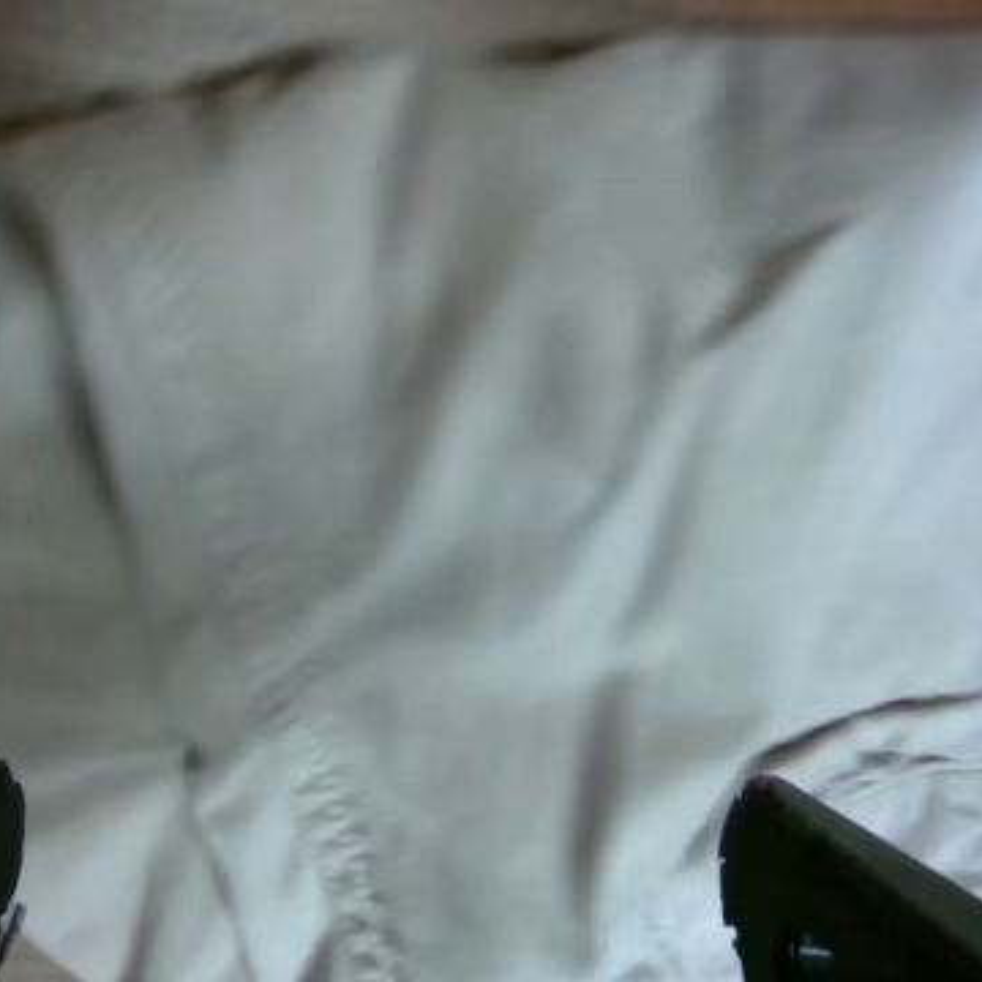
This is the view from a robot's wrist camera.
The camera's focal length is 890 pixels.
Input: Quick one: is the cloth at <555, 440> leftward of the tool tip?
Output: No
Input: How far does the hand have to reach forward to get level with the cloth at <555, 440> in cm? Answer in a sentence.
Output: Looking down the gripper's axis, the fingertips are behind the cloth at <555, 440> by 9.7 centimeters.
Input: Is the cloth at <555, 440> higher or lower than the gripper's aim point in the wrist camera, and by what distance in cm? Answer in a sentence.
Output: In the wrist camera image, the vertical offset of the cloth at <555, 440> from the gripper's pointing line is 0.2 centimeters up.
